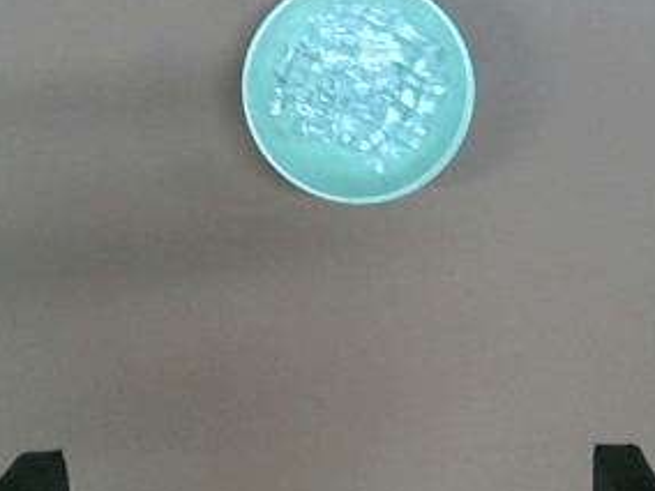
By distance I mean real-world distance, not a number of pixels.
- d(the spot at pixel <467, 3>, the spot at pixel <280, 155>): 14.9 cm
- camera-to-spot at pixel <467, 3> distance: 53.9 cm
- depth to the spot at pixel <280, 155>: 53.7 cm
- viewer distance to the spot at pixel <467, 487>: 64.5 cm
